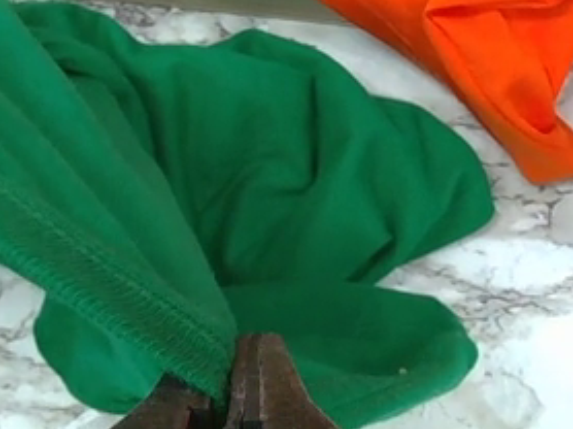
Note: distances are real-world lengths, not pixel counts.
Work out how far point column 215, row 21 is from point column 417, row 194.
Somewhere around 0.151m.
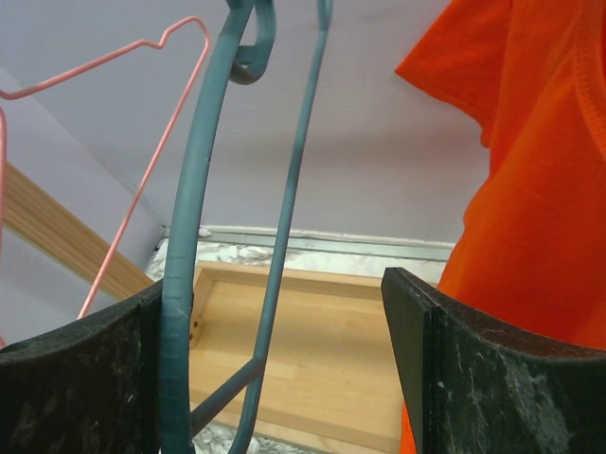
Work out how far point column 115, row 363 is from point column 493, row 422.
Somewhere around 0.078m.
